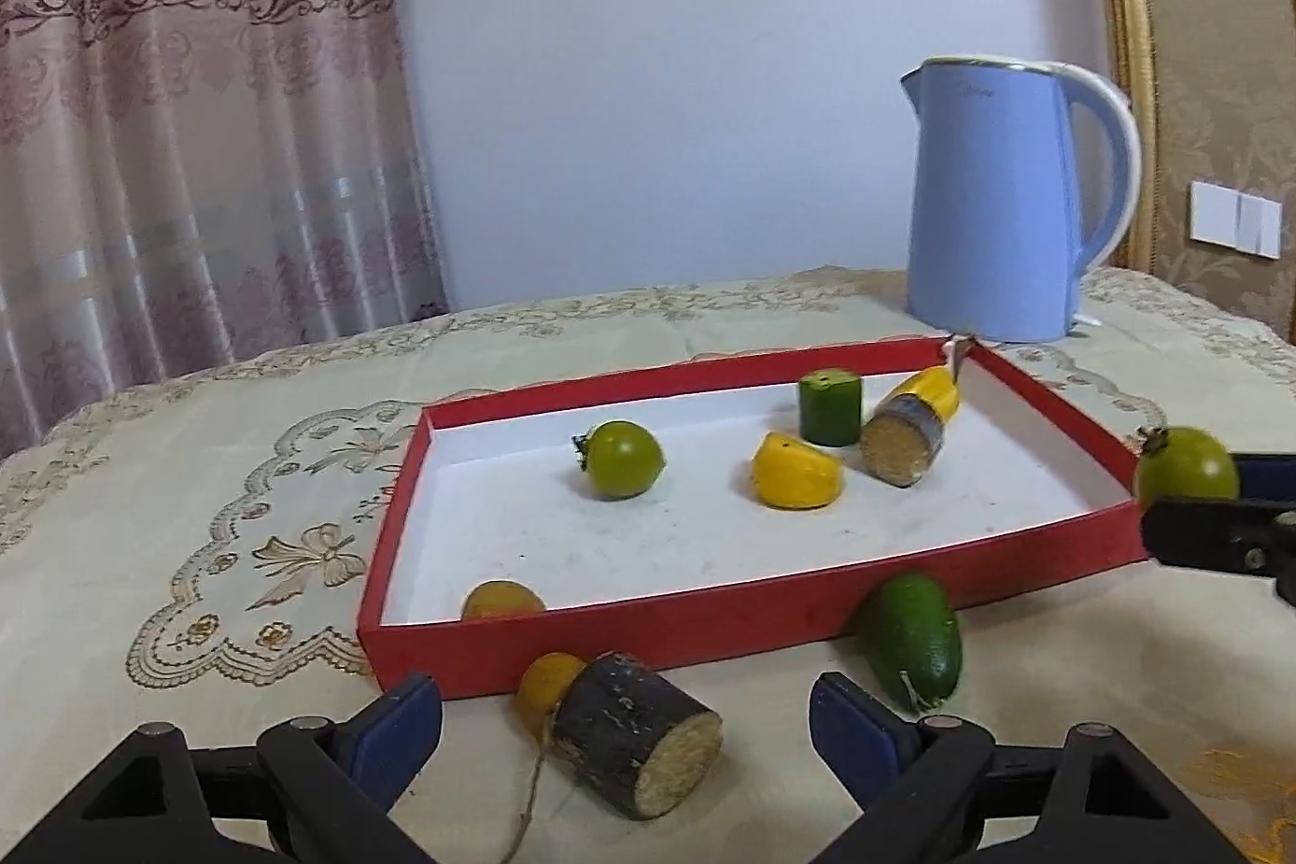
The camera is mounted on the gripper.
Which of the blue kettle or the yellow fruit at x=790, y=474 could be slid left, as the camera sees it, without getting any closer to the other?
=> the yellow fruit
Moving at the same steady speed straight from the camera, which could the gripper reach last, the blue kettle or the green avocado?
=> the blue kettle
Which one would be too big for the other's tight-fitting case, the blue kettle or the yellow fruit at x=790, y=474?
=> the blue kettle
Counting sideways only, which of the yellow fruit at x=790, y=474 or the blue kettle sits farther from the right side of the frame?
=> the yellow fruit
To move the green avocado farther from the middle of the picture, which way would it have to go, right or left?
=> right
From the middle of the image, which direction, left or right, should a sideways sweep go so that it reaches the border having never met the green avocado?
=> left
